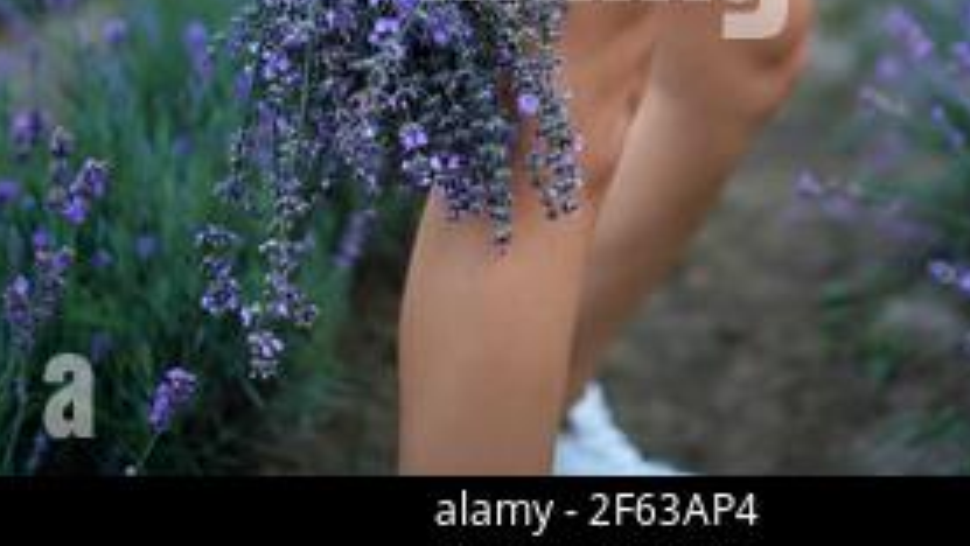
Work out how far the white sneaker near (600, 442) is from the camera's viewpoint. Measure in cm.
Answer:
138.4
